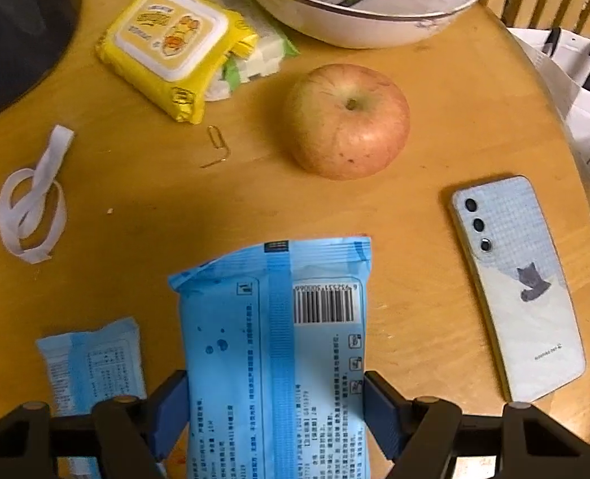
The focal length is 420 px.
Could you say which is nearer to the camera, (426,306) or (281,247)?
(281,247)

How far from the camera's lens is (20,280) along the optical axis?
264 mm

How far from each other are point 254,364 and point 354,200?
17.6 cm

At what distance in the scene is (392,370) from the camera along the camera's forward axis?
25.3 cm

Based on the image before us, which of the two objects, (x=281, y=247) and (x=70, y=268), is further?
(x=70, y=268)

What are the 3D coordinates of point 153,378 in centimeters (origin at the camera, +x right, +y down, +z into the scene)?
(-9.1, 8.9, 24.9)

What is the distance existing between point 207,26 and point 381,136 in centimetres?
14.1

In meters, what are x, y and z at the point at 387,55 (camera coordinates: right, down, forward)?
(0.076, -0.152, 0.315)

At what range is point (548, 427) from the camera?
0.071 metres

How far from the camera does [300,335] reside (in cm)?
13.0

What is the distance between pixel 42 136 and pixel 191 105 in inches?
5.50

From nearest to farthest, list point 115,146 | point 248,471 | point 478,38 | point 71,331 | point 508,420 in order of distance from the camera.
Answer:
1. point 508,420
2. point 248,471
3. point 71,331
4. point 115,146
5. point 478,38

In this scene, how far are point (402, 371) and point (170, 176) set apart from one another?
8.08 inches

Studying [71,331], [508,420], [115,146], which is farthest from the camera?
[115,146]

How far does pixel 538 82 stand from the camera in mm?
317

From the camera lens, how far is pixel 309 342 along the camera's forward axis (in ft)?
0.427

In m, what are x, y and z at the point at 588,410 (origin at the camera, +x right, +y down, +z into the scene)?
(0.230, 0.124, 0.246)

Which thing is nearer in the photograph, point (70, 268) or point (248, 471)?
point (248, 471)

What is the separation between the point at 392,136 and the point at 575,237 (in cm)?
18.3

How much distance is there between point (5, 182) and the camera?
0.266m

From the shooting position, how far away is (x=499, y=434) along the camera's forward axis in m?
0.076

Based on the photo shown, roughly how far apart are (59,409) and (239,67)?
27.0cm

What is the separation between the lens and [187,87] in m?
0.262
